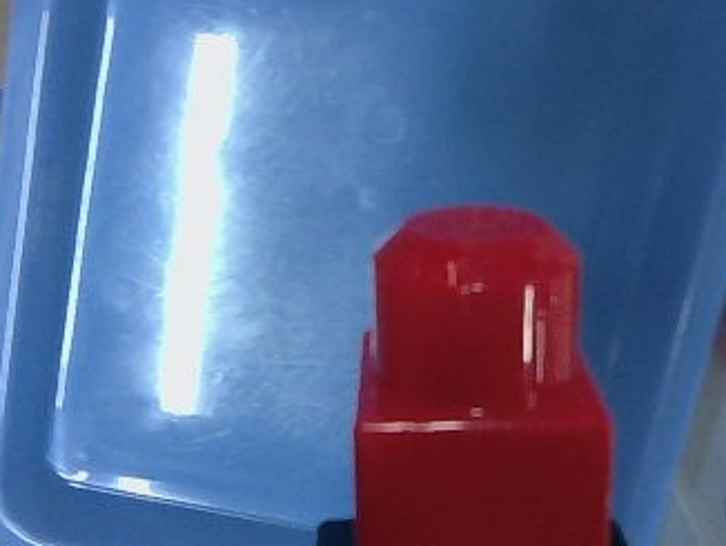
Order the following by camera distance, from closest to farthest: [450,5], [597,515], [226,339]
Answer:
[597,515], [450,5], [226,339]

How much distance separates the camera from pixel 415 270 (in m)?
0.134

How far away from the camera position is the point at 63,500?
41.6 centimetres

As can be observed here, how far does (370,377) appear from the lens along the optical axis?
0.465 ft

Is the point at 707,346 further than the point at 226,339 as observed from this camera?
No

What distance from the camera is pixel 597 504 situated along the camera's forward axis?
0.131 metres

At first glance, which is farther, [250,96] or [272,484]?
[272,484]

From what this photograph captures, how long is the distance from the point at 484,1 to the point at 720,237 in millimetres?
121

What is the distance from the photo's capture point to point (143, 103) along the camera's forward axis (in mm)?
382

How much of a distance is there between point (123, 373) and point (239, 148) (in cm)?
10.2

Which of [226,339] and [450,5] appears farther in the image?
[226,339]

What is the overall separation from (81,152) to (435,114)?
13.2 centimetres

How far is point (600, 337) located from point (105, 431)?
20.0 cm

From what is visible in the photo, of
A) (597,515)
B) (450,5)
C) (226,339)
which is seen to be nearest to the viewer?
(597,515)

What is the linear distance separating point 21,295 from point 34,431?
0.061m

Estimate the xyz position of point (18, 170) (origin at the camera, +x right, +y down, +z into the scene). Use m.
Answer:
(-0.120, -0.036, 0.362)

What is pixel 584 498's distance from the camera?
130 millimetres

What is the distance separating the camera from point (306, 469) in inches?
16.63

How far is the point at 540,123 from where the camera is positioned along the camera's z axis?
38.2cm

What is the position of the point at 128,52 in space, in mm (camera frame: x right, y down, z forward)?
(-86, -81, 376)

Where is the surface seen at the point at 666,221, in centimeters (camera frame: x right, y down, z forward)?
(11.5, -1.9, 38.6)

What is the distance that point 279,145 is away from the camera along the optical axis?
1.264 ft

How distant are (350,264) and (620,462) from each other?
13.0 centimetres
